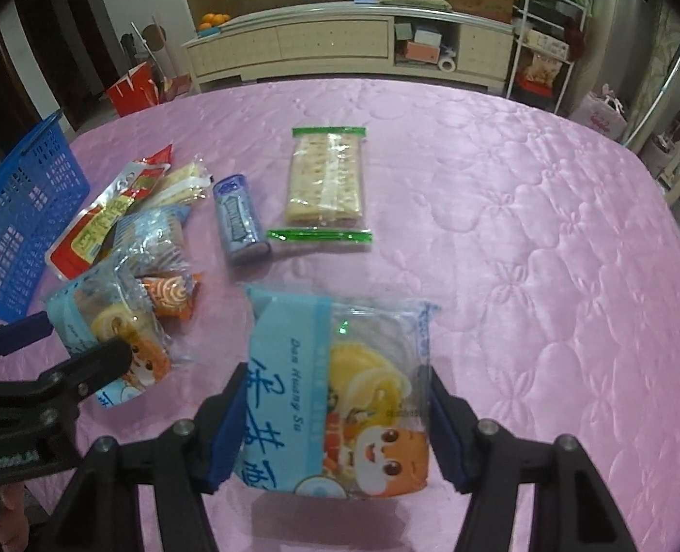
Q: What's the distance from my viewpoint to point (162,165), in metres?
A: 0.231m or so.
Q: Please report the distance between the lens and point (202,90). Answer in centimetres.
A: Approximately 140.1cm.
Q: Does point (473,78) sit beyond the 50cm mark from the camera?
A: yes
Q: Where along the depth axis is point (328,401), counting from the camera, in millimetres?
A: That's 94mm.
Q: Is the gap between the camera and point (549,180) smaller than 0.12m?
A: no
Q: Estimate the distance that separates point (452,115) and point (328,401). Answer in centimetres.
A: It comes to 31.9cm.
